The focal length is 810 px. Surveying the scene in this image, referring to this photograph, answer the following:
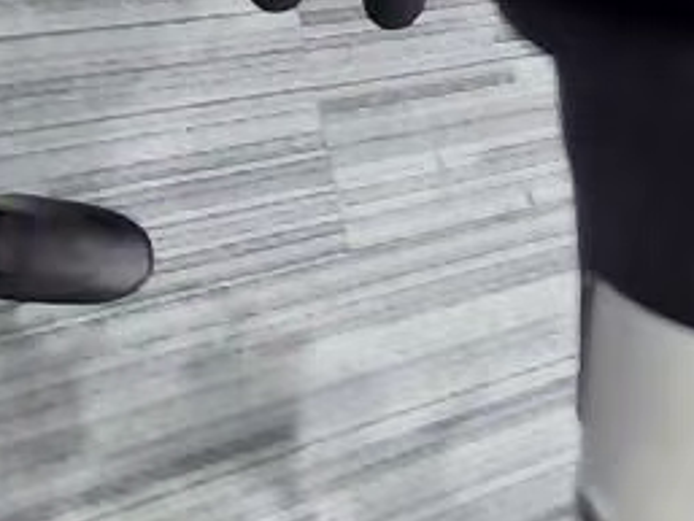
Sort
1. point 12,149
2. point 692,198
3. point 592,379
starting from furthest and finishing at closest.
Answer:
point 12,149 → point 592,379 → point 692,198

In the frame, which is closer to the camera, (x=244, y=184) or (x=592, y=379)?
(x=592, y=379)

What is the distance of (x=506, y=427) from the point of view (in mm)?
643

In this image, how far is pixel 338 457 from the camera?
600 millimetres

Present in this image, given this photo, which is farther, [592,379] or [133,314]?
[133,314]

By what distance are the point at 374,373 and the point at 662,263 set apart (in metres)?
0.549

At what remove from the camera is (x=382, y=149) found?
603 mm

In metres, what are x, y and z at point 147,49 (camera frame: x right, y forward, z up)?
(-0.136, 0.547, 0.143)

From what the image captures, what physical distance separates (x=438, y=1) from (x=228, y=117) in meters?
0.190

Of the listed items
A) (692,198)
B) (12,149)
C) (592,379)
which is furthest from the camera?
(12,149)

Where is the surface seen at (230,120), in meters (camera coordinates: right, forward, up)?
(-0.081, 0.567, 0.099)

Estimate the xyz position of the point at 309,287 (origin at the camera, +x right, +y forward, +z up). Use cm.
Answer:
(-2.7, 59.0, -1.8)

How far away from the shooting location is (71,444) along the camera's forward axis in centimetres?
54.7

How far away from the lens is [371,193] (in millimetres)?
601

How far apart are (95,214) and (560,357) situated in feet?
1.215

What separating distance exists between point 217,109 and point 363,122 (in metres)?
0.108

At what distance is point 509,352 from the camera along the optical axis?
0.642 meters

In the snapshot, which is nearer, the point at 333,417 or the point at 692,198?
the point at 692,198

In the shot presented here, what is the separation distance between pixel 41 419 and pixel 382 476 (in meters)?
0.236

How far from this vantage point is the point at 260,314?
580 mm

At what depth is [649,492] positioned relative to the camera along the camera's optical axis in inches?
3.03

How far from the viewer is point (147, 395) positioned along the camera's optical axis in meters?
0.559
